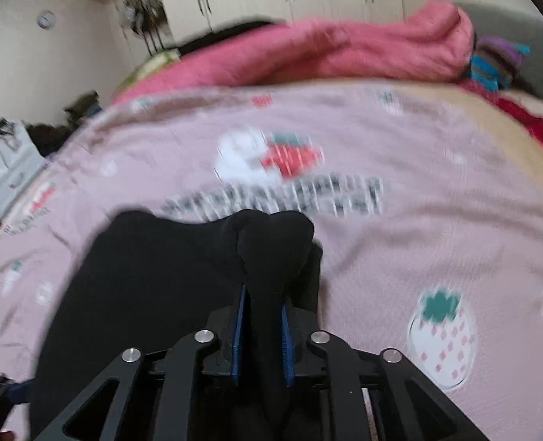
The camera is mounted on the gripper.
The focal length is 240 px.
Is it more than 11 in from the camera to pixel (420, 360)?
No.
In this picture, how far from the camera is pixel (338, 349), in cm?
6.8 cm.
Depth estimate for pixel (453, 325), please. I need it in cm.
12.4 cm.
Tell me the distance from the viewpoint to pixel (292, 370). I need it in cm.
6.3 cm.
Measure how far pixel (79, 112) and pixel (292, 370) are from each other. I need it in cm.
239.5 cm.
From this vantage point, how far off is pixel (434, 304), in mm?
140 mm.
